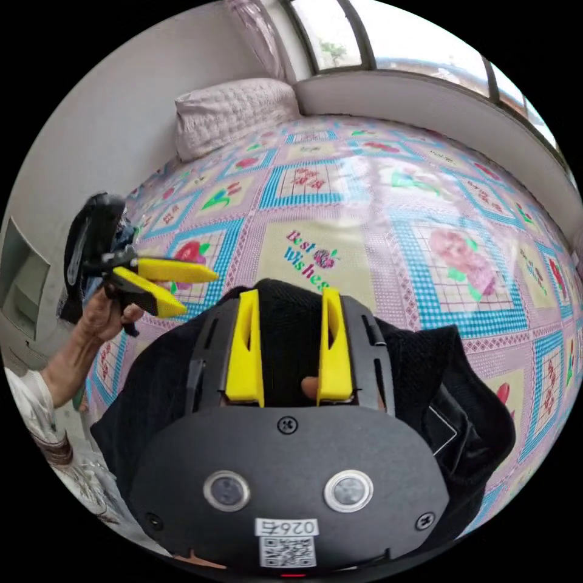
Guess how far point (382, 160) is from the lens. Round it.

About 14 inches

Guess how far point (410, 314) is from the lens. Round it.

About 7 inches

Guess how far point (273, 266) is from the lens. Round it.

About 10 inches

Guess how far point (404, 175) is from the lens. Round it.

About 12 inches

Guess how far point (248, 271) is from the lens. Round it.

About 10 inches

Guess how far point (316, 175) is from the lens. Round it.

About 14 inches

Say the depth of point (174, 237). Round it.

About 16 inches

Determine the distance from point (174, 237) to point (404, 175). Round it.

About 25 inches

